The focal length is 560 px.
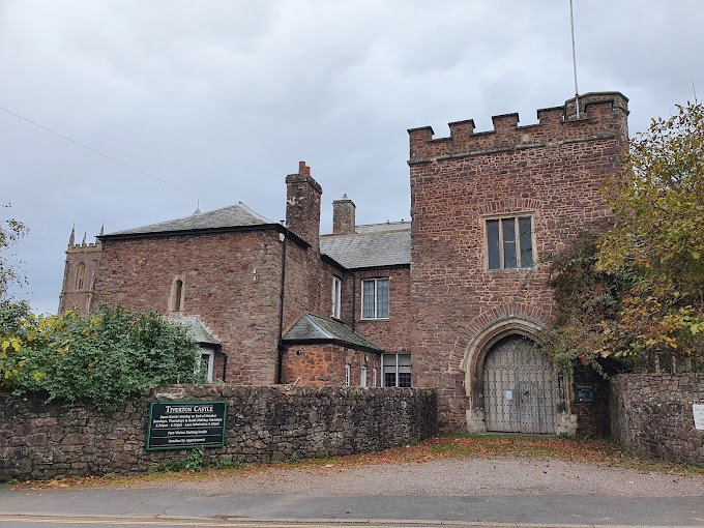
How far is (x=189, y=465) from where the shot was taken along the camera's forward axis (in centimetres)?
1051

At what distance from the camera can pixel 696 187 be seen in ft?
33.6

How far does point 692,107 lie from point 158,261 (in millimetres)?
16939

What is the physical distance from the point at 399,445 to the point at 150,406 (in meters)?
6.48

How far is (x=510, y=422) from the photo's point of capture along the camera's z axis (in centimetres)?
1728

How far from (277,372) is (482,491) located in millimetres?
10874

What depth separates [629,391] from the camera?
40.8 feet

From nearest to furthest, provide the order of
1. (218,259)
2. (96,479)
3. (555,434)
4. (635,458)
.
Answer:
(96,479) → (635,458) → (555,434) → (218,259)

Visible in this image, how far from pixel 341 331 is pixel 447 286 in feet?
16.8

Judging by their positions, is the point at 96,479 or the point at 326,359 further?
the point at 326,359

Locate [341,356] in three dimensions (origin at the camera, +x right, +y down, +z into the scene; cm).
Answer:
(-38, 320, 1916)

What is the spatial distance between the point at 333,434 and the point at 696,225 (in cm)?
820

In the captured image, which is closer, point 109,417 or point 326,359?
point 109,417

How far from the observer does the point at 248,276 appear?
1902 centimetres

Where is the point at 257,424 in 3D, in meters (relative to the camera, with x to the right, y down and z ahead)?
(-1.92, 3.26, 11.23)

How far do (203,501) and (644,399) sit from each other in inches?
361

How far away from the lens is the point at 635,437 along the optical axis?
12.2 meters

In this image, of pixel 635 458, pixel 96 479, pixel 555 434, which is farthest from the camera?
pixel 555 434

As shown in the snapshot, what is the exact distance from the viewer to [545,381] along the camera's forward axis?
17172 mm

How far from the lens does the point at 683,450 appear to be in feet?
35.0

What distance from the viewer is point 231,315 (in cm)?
1895

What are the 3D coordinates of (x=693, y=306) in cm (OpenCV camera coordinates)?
(689, 87, 1121)

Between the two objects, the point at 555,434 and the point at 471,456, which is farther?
the point at 555,434
